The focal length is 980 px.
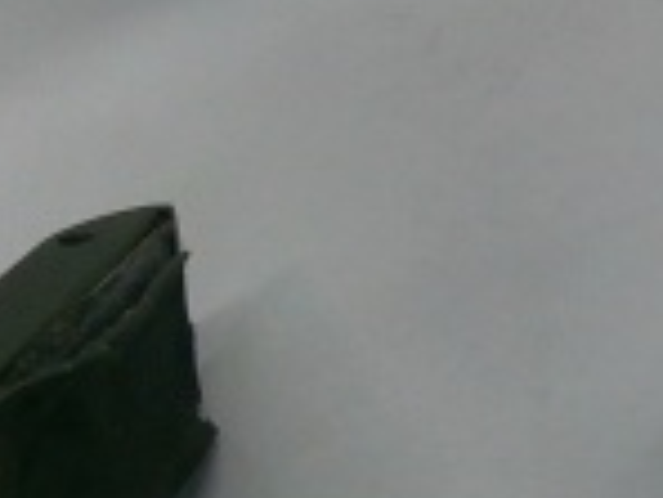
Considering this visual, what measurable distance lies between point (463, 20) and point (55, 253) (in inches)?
2.49

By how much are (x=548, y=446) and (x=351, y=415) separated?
2.1 cm

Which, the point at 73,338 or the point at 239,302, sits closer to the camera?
the point at 73,338

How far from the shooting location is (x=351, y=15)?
5.05 inches

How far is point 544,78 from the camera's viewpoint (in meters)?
0.119

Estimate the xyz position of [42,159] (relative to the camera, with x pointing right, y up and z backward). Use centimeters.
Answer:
(-3.4, 1.1, -12.4)

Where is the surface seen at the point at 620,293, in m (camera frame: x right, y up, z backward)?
(0.032, -0.005, -0.105)

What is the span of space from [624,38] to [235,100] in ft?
0.163

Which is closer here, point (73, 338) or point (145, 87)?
point (73, 338)

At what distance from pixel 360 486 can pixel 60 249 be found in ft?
0.122

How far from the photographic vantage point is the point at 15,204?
0.122m

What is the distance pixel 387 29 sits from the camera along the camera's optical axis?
126mm

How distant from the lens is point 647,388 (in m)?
0.099

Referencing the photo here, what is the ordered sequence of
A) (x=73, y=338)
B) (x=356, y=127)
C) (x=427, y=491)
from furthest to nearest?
1. (x=356, y=127)
2. (x=427, y=491)
3. (x=73, y=338)

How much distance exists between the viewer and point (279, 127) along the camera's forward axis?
4.79 inches

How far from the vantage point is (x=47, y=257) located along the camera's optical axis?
86 millimetres

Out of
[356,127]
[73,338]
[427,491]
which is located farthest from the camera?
[356,127]

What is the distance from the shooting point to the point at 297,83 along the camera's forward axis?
12.4 centimetres

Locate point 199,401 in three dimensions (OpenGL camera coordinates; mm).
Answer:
(-13, -16, -104)

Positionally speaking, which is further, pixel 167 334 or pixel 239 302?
pixel 239 302

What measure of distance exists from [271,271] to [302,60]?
3.0cm

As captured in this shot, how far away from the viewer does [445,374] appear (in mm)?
104
